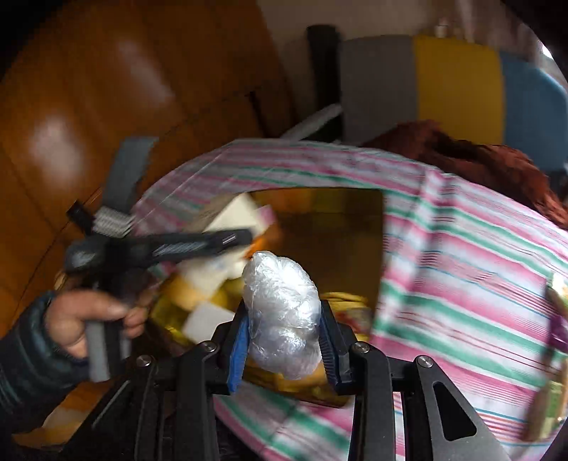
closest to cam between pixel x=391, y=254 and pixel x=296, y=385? pixel x=296, y=385
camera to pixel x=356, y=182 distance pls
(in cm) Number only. 39.2
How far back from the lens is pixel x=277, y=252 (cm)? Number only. 33.4
